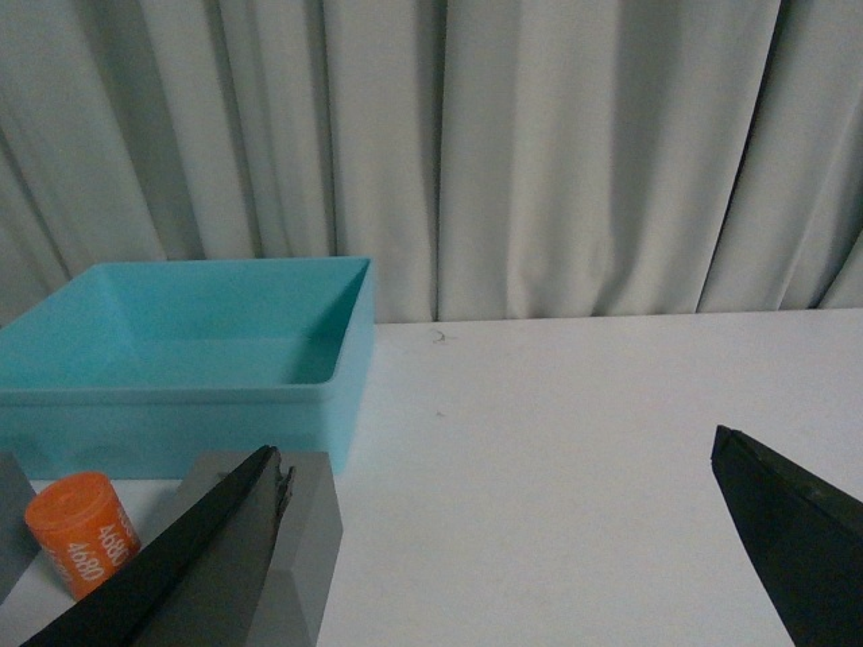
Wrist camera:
**Question:** If I put my fingers on the right side of the cylinder at pixel x=85, y=533, from the camera's view, are they between the cylinder at pixel x=85, y=533 and the square-hole cube at pixel x=305, y=553?
**Answer:** yes

**Question:** If the cylinder at pixel x=85, y=533 drifted to the right in the image and the square-hole cube at pixel x=305, y=553 didn't move, would the two get closer horizontally?
**Answer:** yes

